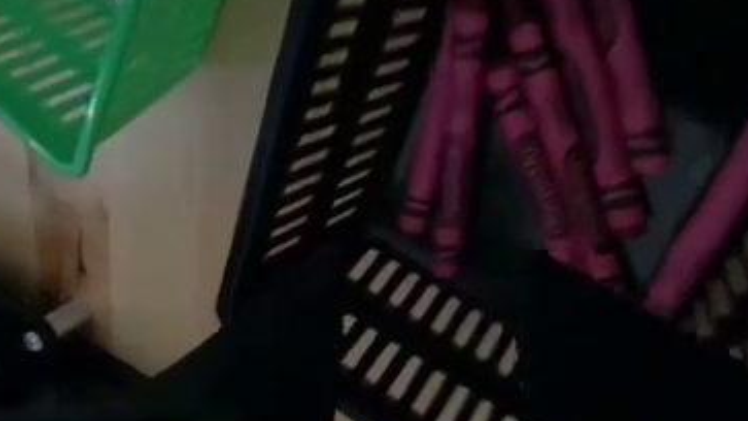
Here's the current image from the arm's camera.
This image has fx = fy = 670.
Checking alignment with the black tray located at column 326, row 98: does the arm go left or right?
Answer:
left
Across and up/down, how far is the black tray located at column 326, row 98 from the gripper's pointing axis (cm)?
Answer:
left: 2.0 and up: 2.0
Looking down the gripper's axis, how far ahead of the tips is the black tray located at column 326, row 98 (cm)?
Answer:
4.2
